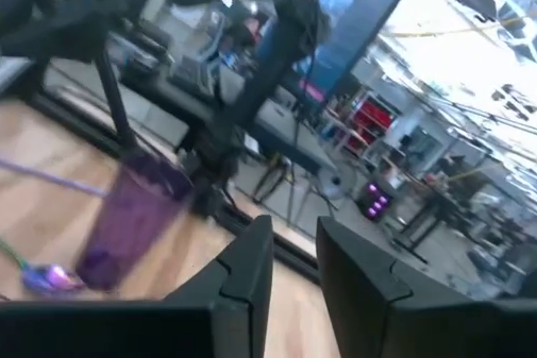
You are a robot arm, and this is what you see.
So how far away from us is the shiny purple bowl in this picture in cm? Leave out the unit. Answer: 36.6
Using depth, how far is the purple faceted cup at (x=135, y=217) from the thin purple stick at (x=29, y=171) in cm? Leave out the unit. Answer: 25.1
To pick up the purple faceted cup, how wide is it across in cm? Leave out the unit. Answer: 6.7
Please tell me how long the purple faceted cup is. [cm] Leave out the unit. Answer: 17.1
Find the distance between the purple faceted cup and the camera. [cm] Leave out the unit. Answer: 35.4
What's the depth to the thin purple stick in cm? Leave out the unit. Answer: 49.2
